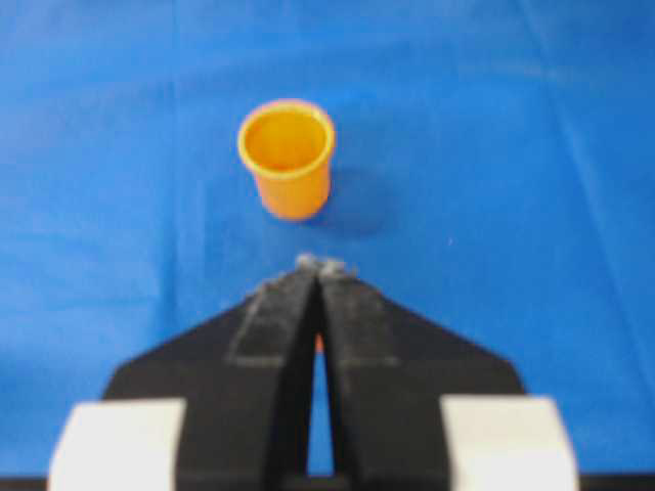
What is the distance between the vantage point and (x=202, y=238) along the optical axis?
451 millimetres

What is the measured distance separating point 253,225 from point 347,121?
11.1 cm

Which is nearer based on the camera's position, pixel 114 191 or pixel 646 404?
pixel 646 404

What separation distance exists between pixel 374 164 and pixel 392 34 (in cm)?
13.0

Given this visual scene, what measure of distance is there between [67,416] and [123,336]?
57mm

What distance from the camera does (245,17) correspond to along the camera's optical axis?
55.5 cm

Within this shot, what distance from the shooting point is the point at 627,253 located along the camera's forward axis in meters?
0.425

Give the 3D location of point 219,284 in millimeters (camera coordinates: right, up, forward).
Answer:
(-67, -20, 432)

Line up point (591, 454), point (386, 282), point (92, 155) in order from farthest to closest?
1. point (92, 155)
2. point (386, 282)
3. point (591, 454)

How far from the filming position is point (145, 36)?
55.1cm

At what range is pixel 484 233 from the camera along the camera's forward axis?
439mm

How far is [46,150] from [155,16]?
154 mm

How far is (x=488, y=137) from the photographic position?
18.83 inches

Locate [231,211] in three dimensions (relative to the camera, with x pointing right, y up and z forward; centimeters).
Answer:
(-6.3, 3.0, 46.1)

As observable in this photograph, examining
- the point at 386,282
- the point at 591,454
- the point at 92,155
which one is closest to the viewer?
the point at 591,454

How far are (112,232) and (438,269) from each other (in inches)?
8.78

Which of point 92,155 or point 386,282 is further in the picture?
point 92,155

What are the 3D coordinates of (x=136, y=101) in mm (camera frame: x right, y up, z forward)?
(-145, 119, 517)

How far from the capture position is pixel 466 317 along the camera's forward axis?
411mm

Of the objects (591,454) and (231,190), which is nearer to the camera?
(591,454)

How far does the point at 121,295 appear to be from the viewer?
1.422 ft

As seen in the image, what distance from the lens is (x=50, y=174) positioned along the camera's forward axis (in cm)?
48.8

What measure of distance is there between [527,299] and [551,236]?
0.050 metres
